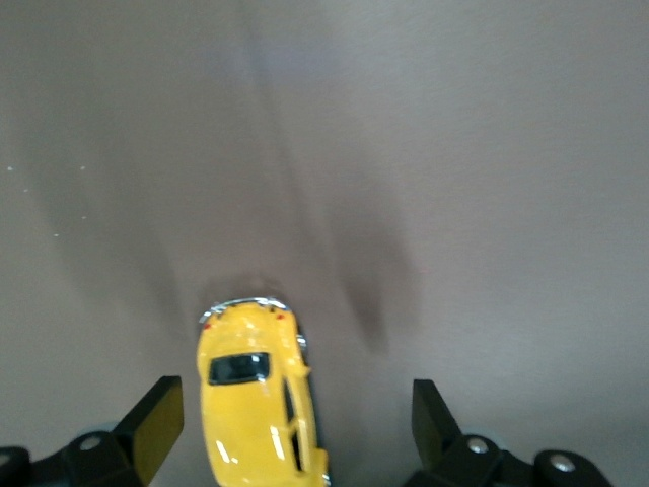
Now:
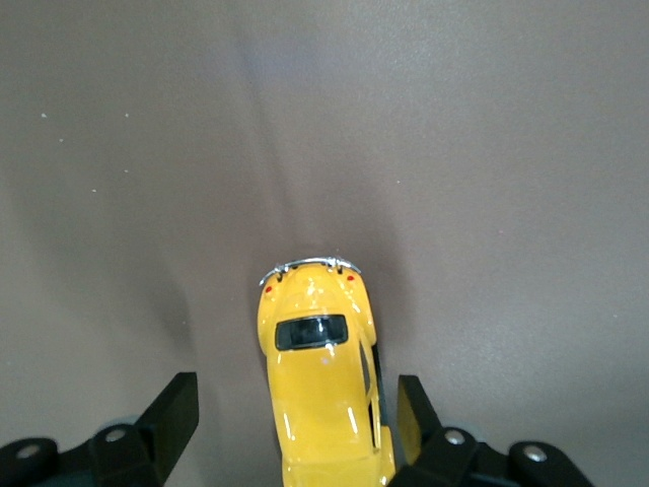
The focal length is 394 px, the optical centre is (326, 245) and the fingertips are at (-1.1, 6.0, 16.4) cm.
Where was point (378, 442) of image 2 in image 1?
[305, 466]
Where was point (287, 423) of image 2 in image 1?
[220, 449]
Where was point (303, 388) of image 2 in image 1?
[231, 418]
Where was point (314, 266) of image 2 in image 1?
[250, 305]
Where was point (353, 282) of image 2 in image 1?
[282, 320]
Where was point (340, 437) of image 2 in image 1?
[264, 462]
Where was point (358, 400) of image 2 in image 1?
[280, 429]
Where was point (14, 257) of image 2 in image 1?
out of view
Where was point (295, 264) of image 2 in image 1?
[234, 303]
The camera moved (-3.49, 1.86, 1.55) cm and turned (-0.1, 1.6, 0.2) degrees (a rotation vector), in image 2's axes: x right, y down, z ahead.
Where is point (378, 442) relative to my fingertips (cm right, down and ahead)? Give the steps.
In image 1: (305, 466)
Lens distortion: small
Without the rotation = (305, 466) rotated by (0.1, -1.6, -0.2) degrees = (295, 466)
Shift in x = 295 − 378 = -83 px
Pixels from centre = 295 − 326 = -31 px
Depth = (focal length × move right − pixels from centre × move ahead) ÷ shift = (394 × (-3.49) − (-31) × 1.55) ÷ (-83) = (-1375.06 − (-48.05)) ÷ (-83) = -1327.01 ÷ (-83) = 16.0 cm
Right of the camera = (x − centre x) × depth ÷ focal length = (378 − 326) × 16.0 ÷ 394 = 2.1 cm
Down from the camera = (y − centre y) × depth ÷ focal length = (442 − 245) × 16.0 ÷ 394 = 8.0 cm
From the fingertips = (right, down, depth) − fingertips = (2.1, 8.0, 16.0) − (-1.1, 6.0, 16.4) = (3.2, 2.0, -0.4) cm
Is that point where the fingertips would close? no
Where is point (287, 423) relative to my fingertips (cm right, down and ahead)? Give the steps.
In image 1: (220, 449)
Lens distortion: small
Without the rotation = (220, 449) rotated by (0.1, -1.6, -0.2) degrees = (209, 450)
Shift in x = 209 − 287 = -78 px
Pixels from centre = 209 − 326 = -117 px
Depth = (focal length × move right − pixels from centre × move ahead) ÷ shift = (394 × (-3.49) − (-117) × 1.55) ÷ (-78) = (-1375.06 − (-181.35)) ÷ (-78) = -1193.71 ÷ (-78) = 15.3 cm
Right of the camera = (x − centre x) × depth ÷ focal length = (287 − 326) × 15.3 ÷ 394 = -1.5 cm
Down from the camera = (y − centre y) × depth ÷ focal length = (423 − 245) × 15.3 ÷ 394 = 6.9 cm
From the fingertips = (right, down, depth) − fingertips = (-1.5, 6.9, 15.3) − (-1.1, 6.0, 16.4) = (-0.4, 0.9, -1.1) cm
Is that point where the fingertips would close? yes
